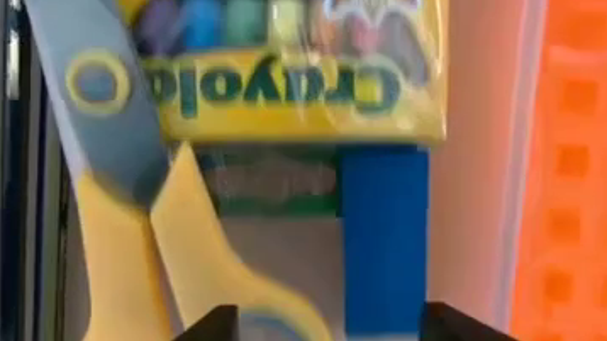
Turning the picture a quarter turn clockwise, is the yellow-handled scissors at (139,185) then above or below the small blue block at (385,172)?
Above.
For someone standing in front of the camera and facing it, is the yellow-handled scissors at (139,185) to their right or left?
Right.
